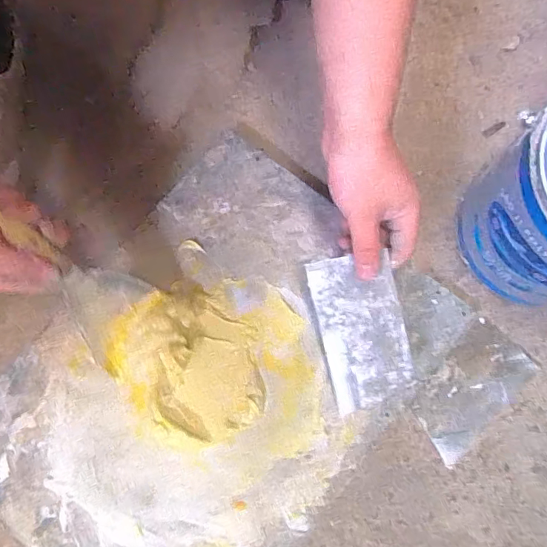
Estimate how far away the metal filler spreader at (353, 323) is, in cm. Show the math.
Endpoints: (341, 255), (377, 406)
True size ≈ 14.2 cm
Size in the image = √((377 - 341)² + (406 - 255)²) = 155 px
Focal length ≈ 460 px
Depth = focal length · true size / size in the image = 460 · 14.2 / 155 = 42.1 cm
